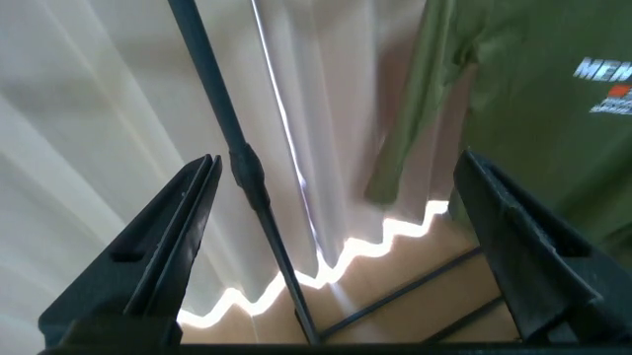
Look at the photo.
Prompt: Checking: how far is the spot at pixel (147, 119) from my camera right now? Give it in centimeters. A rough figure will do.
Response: 49 cm

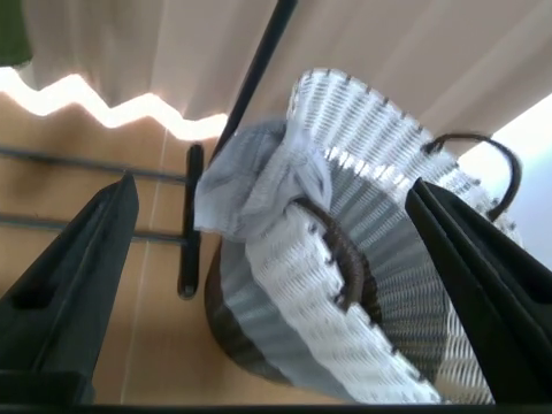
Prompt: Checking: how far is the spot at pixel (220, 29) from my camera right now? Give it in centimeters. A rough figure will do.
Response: 70 cm

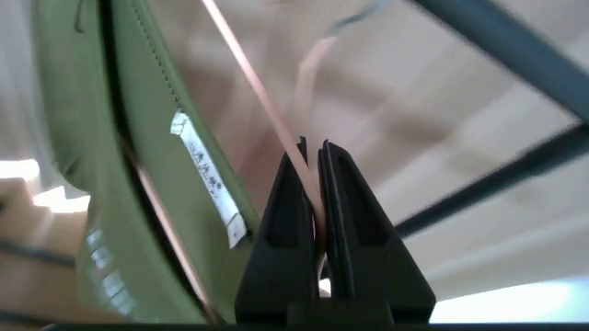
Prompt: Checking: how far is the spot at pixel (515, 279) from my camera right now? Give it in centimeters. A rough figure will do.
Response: 87 cm

